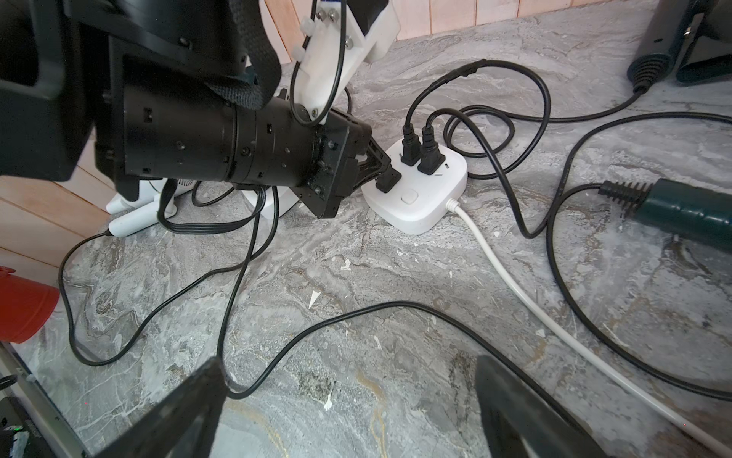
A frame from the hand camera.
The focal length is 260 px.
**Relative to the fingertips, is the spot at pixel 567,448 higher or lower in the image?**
Lower.

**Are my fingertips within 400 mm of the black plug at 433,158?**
Yes.

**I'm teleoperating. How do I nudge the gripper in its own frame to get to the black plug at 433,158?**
83 mm right / 28 mm up / 207 mm forward.

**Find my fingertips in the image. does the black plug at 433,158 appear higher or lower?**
Higher.

